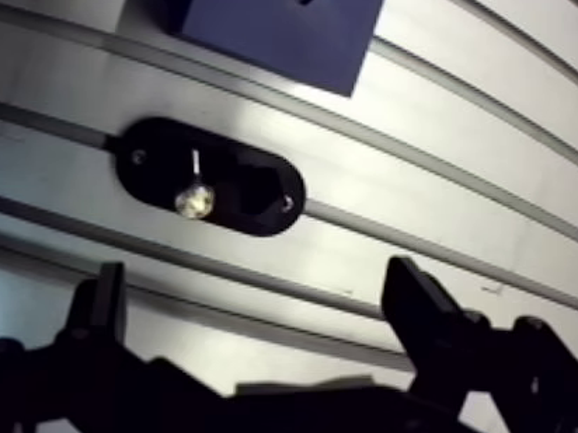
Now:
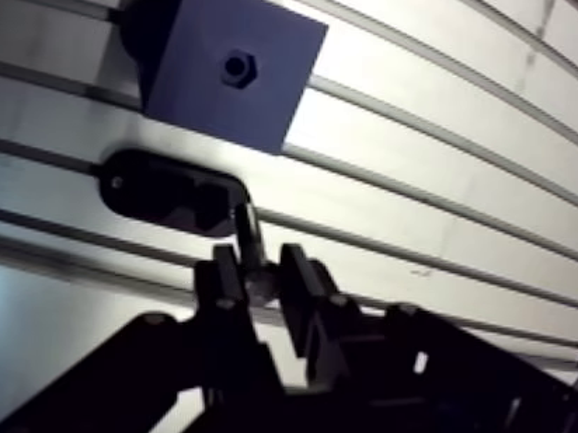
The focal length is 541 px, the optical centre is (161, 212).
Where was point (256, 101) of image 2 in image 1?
[323, 22]
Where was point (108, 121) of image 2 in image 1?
[130, 81]
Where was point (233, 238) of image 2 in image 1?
[280, 239]
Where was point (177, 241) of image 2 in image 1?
[211, 241]
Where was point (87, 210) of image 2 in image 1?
[98, 198]
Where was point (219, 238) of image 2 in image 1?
[266, 236]
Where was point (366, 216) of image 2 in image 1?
[434, 215]
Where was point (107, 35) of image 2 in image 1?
out of view
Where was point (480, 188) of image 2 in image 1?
[552, 185]
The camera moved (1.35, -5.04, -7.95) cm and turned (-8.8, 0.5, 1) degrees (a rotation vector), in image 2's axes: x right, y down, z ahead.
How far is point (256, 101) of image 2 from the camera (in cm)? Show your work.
Match in image 1: (323, 22)
Lens distortion: too large to triangulate
Depth: about 26.4 cm
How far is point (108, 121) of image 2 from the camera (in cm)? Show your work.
Match in image 1: (130, 81)
Lens distortion: small
With the camera's turn undone = (130, 81) rotated by (8.8, -0.5, -1) degrees = (120, -11)
Parallax in y = -11 - 121 = -132 px
Pixels from centre = -11 - 212 = -223 px
Depth = (focal length * move down - pixels from centre * move ahead) / parallax = (541 * (-5.04) - (-223) * (-7.95)) / (-132) = (-2726.64 - 1772.85) / (-132) = -4499.49 / (-132) = 34.1 cm
